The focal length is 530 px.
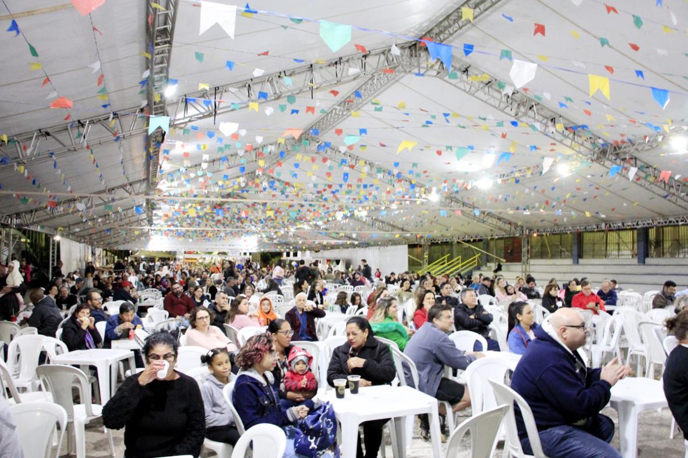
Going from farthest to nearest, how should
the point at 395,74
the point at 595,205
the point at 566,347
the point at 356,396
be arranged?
the point at 595,205 → the point at 395,74 → the point at 356,396 → the point at 566,347

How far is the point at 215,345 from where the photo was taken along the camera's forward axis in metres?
4.84

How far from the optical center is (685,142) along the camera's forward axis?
9.19 metres

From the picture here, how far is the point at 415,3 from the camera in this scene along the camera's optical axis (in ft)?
23.5

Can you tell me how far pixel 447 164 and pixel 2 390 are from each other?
11880 mm

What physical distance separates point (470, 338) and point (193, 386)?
312cm

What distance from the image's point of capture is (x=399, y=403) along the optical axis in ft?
10.0

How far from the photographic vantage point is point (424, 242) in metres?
27.6

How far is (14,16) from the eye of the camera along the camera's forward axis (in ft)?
14.1

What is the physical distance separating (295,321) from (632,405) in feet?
12.1

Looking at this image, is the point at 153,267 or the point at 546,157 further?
the point at 153,267

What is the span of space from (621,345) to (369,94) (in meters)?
6.29

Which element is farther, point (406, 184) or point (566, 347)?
point (406, 184)

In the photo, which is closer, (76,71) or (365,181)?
(76,71)

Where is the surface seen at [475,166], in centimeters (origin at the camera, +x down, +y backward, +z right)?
(-163, -1384, 343)

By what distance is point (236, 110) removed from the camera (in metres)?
9.68

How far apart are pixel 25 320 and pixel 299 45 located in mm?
5608

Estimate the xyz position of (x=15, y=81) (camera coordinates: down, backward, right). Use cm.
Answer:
(-154, -550, -342)

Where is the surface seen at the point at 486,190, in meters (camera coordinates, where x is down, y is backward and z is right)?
(-1.18, -16.17, 4.37)

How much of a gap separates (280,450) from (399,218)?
2158cm

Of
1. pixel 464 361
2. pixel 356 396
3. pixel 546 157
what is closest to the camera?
pixel 356 396

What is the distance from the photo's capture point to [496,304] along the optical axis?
894cm

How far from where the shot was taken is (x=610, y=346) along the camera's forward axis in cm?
617
